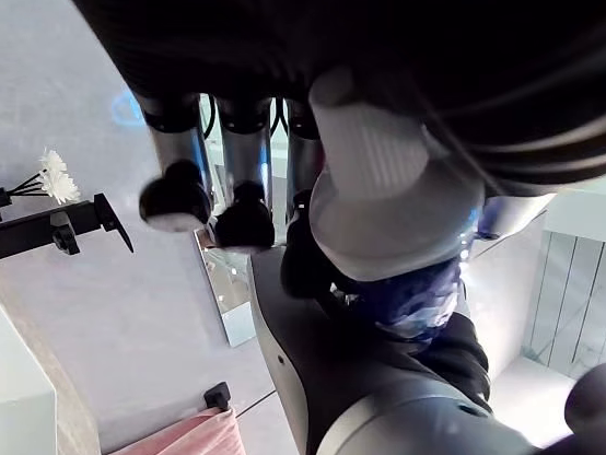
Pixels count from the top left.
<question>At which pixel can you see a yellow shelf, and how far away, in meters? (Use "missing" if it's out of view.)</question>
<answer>missing</answer>
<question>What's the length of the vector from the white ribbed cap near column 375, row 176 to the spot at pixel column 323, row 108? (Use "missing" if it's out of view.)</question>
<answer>0.017 m</answer>
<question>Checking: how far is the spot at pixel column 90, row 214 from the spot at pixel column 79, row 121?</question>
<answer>0.145 m</answer>
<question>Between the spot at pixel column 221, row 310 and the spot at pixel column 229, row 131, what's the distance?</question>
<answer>0.678 m</answer>
